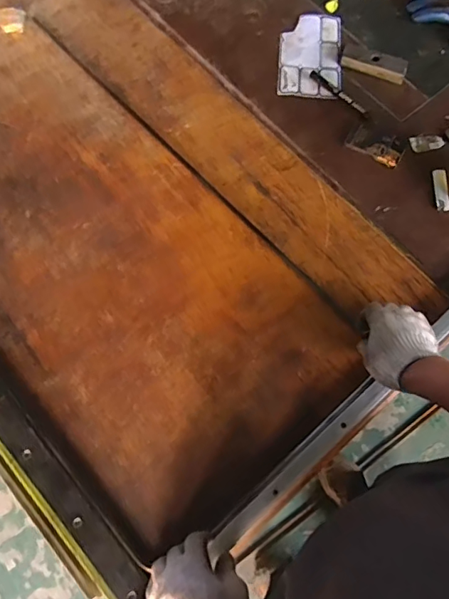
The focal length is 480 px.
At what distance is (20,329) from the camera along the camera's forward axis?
0.788 metres

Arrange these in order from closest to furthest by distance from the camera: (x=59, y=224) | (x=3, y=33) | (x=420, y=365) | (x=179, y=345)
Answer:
1. (x=420, y=365)
2. (x=179, y=345)
3. (x=59, y=224)
4. (x=3, y=33)

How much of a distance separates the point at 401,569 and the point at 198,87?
0.857 metres

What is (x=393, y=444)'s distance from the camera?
1.341m

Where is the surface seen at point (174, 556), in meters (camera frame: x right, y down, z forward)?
(-0.057, 0.309, 0.582)

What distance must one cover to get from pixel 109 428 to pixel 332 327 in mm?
360

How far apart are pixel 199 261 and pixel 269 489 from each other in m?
0.370

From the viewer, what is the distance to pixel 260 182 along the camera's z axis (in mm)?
838

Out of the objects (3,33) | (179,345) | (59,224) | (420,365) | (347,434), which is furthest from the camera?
(3,33)

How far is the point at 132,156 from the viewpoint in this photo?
2.902 ft

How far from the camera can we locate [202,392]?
72.4 centimetres

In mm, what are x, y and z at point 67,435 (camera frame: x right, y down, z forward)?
(-217, 194, 716)

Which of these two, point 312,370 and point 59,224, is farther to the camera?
point 59,224

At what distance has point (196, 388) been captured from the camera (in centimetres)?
72.6

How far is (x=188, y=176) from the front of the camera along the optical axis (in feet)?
2.817

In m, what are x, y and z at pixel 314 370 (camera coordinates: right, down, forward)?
(0.139, 0.109, 0.717)

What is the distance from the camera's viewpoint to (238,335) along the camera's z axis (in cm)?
74.8

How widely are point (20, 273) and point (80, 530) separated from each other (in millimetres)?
404

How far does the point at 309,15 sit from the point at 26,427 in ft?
3.023

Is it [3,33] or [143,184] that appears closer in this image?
[143,184]

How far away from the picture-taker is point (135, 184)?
0.864m

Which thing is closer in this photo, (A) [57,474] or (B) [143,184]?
(A) [57,474]

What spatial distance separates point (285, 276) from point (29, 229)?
431 mm
